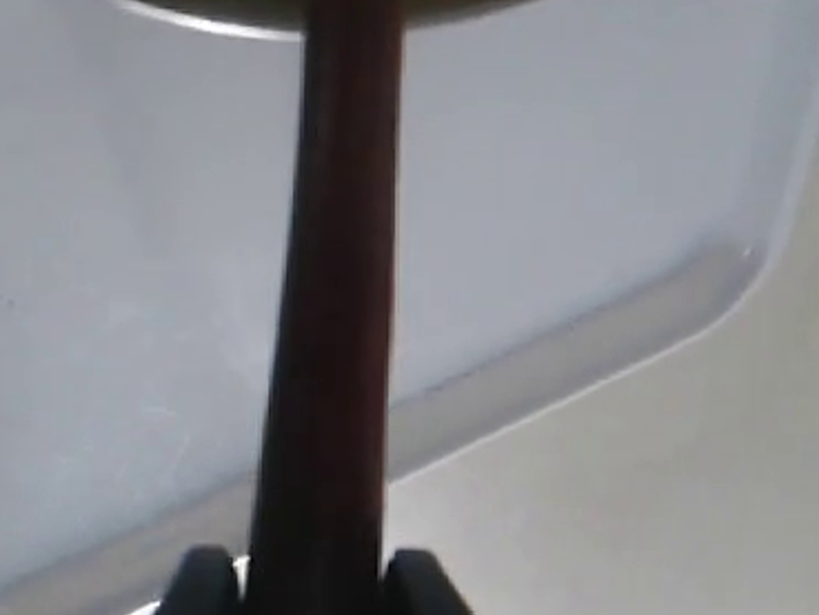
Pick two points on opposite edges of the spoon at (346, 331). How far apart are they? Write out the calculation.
True span ≈ 1.1 cm
Edges: (280, 326), (389, 335)
Span in pixels = √((389 − 280)² + (335 − 326)²) = 109 px
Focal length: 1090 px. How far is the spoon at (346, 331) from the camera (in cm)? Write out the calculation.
Distance from the camera = focal length × true span ÷ span in pixels = 1090 × 1.1 ÷ 109 = 11.0 cm
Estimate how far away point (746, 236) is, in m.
0.309
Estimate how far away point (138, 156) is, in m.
0.201
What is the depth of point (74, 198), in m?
0.201
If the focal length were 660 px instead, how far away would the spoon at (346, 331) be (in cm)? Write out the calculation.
Distance from the camera = focal length × true span ÷ span in pixels = 660 × 1.1 ÷ 109 = 6.7 cm
